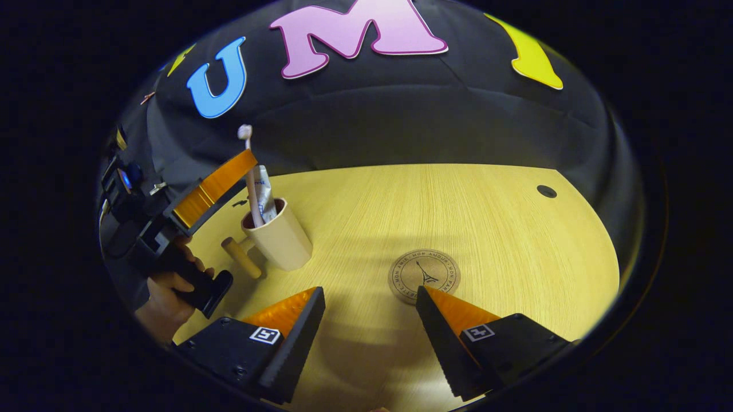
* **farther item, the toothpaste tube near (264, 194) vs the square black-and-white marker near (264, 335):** The toothpaste tube
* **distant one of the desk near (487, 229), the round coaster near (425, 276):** The desk
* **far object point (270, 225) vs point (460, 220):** Point (460, 220)
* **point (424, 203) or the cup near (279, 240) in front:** The cup near (279, 240)
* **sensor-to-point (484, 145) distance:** 368 millimeters
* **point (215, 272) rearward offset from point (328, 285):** 41 millimeters
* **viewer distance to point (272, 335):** 63 millimeters
